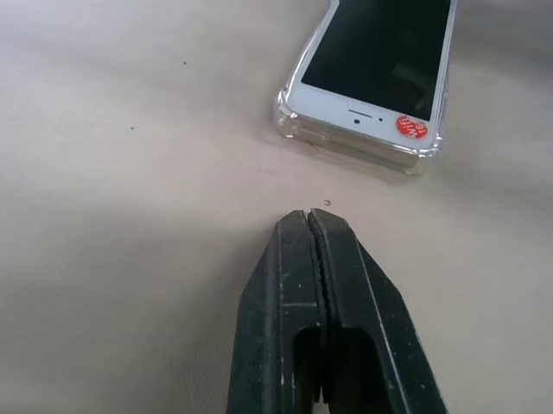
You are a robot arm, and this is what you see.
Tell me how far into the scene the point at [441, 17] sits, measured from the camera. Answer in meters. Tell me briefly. The camera is separated from the point at [441, 17] by 0.145 m.
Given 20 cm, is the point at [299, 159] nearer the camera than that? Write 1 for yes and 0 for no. 1
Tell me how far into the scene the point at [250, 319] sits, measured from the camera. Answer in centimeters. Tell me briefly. The point at [250, 319] has a depth from the camera of 6.1 cm.
